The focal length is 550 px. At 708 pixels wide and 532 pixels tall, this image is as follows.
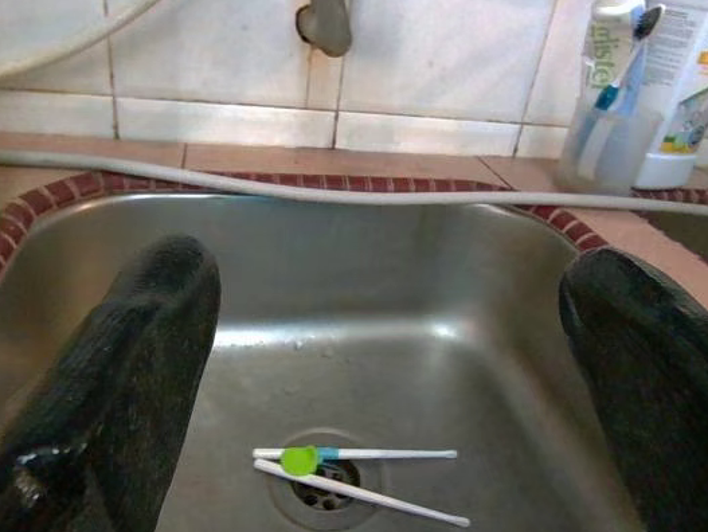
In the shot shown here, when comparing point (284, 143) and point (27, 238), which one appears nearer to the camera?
point (27, 238)

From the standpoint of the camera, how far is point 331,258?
1.545ft

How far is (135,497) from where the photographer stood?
68 mm

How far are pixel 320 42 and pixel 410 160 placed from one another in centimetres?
16.0

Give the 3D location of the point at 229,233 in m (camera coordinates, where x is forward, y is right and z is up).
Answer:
(0.435, -0.102, 0.027)

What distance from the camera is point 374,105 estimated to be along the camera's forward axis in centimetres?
50.3

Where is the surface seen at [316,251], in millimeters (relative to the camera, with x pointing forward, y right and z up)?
(464, -33, 13)

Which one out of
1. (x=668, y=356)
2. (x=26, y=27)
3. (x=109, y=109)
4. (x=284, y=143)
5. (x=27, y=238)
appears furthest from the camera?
(x=284, y=143)

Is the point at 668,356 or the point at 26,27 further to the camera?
the point at 26,27

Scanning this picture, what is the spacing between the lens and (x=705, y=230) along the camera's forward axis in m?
0.535

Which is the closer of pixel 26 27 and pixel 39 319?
pixel 39 319

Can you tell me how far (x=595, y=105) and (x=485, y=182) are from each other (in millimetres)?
112

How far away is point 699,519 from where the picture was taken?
0.218ft

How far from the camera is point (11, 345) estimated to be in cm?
30.6

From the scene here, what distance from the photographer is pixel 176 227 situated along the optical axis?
420 mm

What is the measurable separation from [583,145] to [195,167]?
0.330 metres

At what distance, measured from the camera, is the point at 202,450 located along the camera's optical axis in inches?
15.85

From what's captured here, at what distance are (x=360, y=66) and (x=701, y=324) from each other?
17.85 inches

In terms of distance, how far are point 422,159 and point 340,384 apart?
229mm

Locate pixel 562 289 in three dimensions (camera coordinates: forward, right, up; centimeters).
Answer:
(10.2, 3.9, -0.4)

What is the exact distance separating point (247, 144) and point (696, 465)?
0.470 meters

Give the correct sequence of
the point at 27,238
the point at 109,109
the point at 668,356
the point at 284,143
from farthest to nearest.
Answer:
the point at 284,143 → the point at 109,109 → the point at 27,238 → the point at 668,356

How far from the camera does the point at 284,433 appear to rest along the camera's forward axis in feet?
1.400
